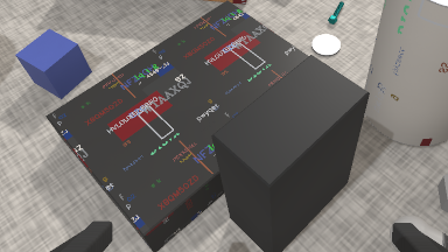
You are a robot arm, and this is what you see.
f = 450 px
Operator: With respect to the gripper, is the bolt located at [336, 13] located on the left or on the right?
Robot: right
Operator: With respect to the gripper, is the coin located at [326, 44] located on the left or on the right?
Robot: right
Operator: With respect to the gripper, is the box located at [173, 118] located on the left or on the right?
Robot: left
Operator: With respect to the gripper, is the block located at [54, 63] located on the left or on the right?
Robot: left
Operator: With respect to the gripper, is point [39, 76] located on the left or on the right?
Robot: left
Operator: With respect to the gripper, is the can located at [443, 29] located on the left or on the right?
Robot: right
